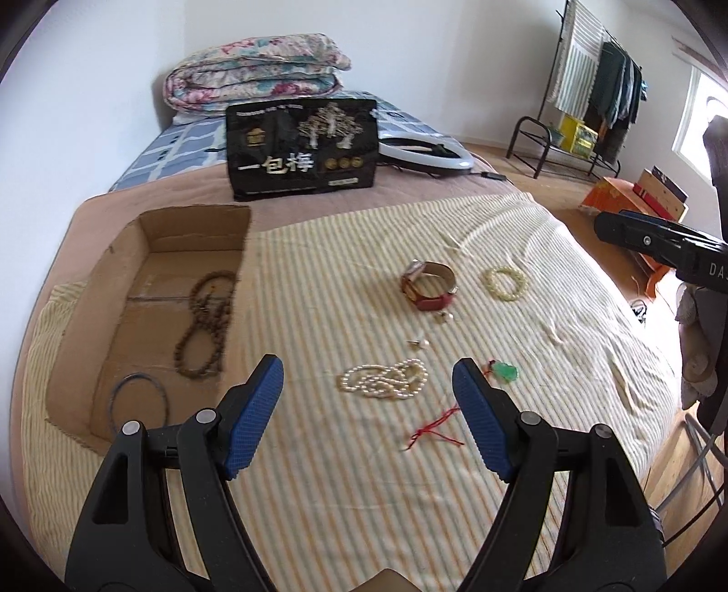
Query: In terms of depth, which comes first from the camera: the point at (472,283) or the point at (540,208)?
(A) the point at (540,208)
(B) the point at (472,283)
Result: B
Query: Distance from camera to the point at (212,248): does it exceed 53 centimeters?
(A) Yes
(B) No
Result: B
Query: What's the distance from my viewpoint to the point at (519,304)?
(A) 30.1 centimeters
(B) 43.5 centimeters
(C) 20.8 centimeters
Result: A
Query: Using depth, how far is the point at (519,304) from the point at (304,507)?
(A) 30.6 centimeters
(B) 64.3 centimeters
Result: A
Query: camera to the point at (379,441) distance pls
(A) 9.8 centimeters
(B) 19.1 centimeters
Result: B
